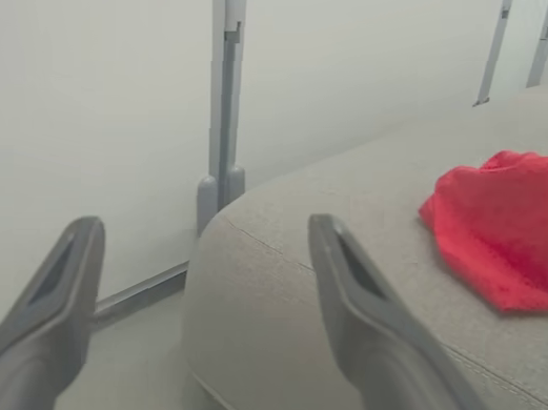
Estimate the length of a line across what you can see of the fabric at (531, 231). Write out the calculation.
Real size ≈ 12.2 cm
Endpoints: (528, 152), (535, 310)
Size in pixels = √((535 − 528)² + (310 − 152)²) = 158 px
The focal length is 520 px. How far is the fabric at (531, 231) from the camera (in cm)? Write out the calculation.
Distance from the camera = focal length × real size / size in pixels = 520 × 12.2 / 158 = 40.2 cm
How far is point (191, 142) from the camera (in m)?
0.86
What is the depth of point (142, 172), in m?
0.81
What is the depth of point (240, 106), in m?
0.92
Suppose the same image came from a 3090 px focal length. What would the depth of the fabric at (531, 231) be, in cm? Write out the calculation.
Distance from the camera = focal length × real size / size in pixels = 3090 × 12.2 / 158 = 238.6 cm
